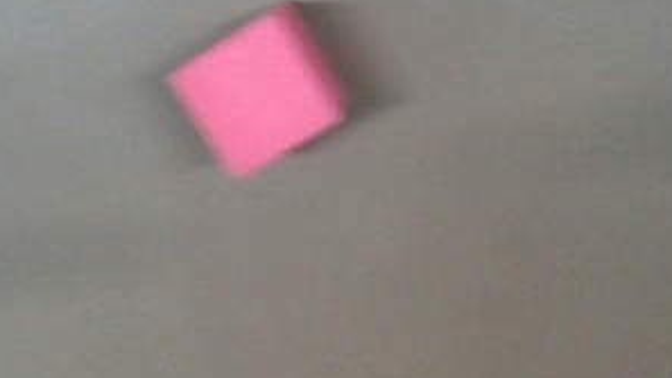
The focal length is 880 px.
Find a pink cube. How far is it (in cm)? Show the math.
Location: (261, 93)
Endpoints: (198, 127), (322, 57)
Span in the image = sqrt((322 - 198)^2 + (127 - 57)^2) = 142 px
Actual span: about 6.8 cm
Depth = focal length * actual span / span in the image = 880 * 6.8 / 142 = 42.1 cm
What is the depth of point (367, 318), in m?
0.512
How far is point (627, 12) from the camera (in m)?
0.452
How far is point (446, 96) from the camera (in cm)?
47.0
